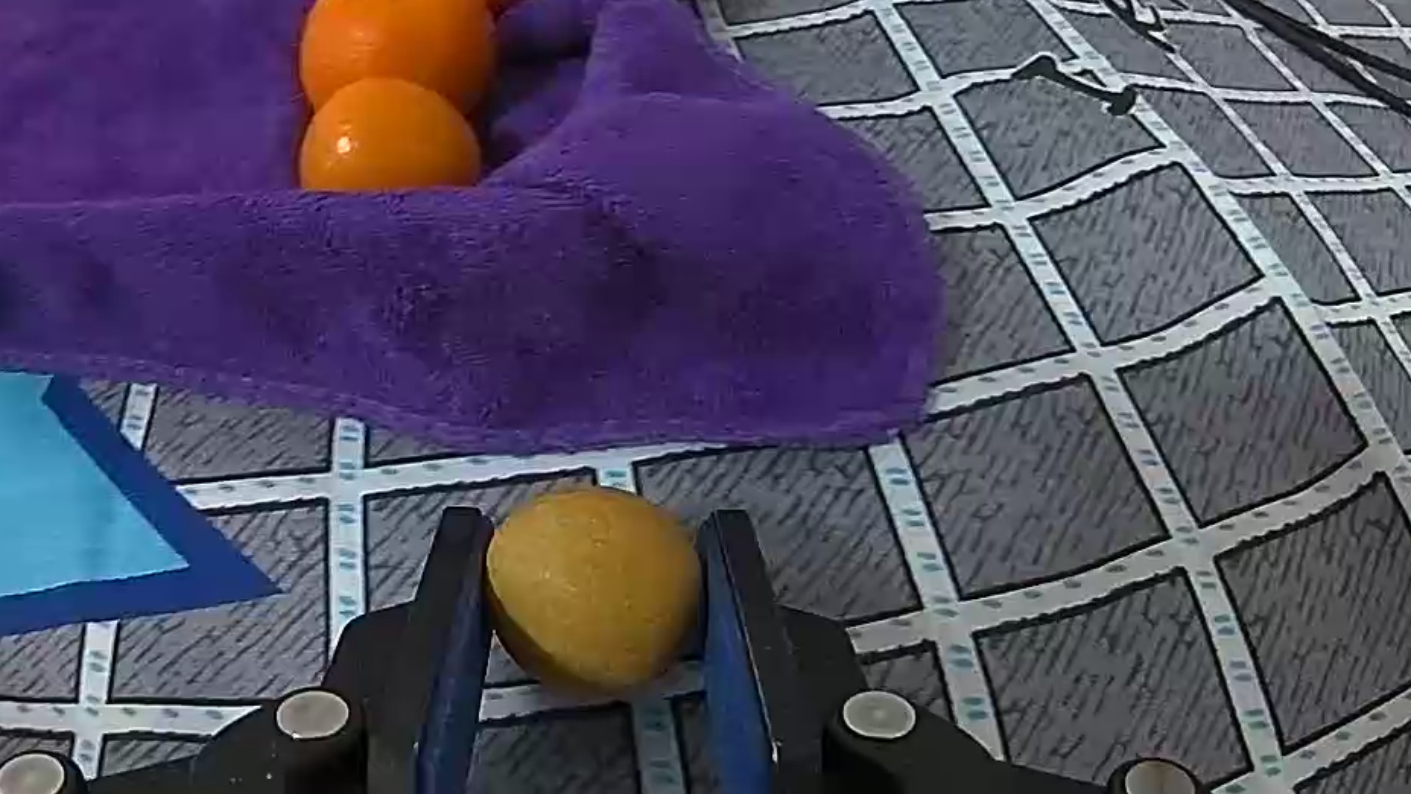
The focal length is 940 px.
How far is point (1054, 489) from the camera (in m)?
0.131
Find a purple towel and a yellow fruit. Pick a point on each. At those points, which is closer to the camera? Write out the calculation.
Purple towel: at (213, 239), depth ≈ 13.7 cm
Yellow fruit: at (593, 589), depth ≈ 10.2 cm
Depths: 10.2 < 13.7
Answer: yellow fruit
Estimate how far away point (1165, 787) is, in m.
0.062
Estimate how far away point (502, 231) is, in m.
0.132
